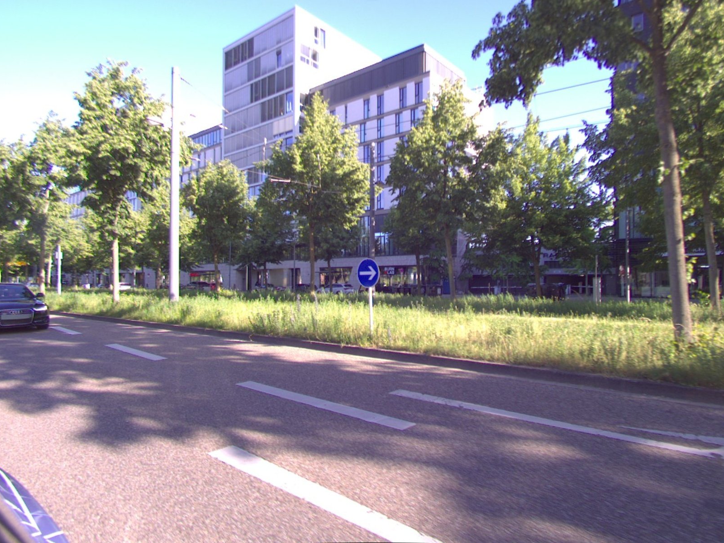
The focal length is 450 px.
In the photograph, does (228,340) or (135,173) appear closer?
(228,340)

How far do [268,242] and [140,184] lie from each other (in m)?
29.7

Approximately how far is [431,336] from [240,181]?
28888 millimetres

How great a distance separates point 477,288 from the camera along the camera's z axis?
68.2 m

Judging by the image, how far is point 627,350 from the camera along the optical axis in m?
6.06

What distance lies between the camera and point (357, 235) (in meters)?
42.7

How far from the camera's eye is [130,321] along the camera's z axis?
15.6m

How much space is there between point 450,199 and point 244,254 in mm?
28380

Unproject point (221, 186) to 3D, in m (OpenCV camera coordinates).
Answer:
(-10.14, -6.02, 33.11)

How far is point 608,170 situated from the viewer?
17428 mm

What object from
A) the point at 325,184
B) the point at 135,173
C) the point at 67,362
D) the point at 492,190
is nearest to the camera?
the point at 67,362

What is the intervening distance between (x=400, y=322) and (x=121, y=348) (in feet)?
20.6

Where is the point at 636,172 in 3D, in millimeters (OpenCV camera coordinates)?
(10241, -3583, 16521)

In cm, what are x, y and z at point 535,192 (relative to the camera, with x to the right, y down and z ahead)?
(1140, -505, 2930)

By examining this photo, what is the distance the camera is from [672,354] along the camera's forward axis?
579 centimetres

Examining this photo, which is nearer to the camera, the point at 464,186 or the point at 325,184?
the point at 464,186

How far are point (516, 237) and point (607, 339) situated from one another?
22305mm

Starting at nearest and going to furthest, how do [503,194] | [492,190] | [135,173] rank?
1. [135,173]
2. [492,190]
3. [503,194]

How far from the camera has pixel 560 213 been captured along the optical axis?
2861cm

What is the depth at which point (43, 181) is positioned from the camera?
83.4 feet

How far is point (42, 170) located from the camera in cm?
2513

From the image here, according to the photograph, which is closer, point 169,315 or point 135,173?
point 169,315

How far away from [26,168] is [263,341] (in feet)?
70.5
